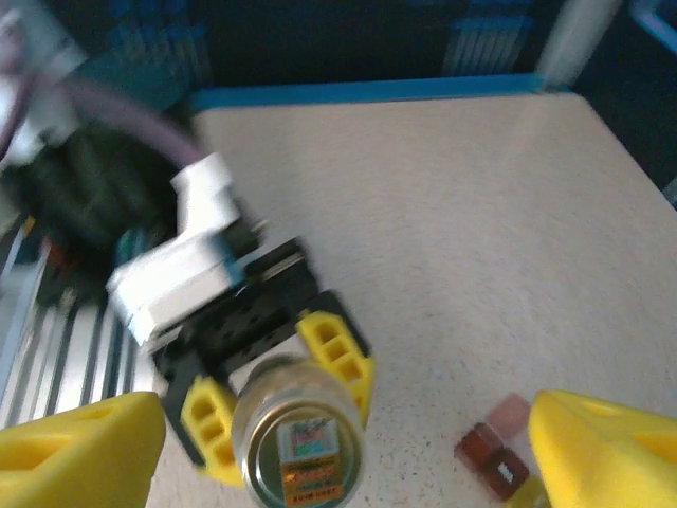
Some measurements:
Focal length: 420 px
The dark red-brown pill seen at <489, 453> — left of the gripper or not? No.
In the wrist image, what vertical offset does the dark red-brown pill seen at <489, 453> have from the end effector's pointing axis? 24.3 cm down.
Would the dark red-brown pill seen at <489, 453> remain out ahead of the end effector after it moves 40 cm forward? No.
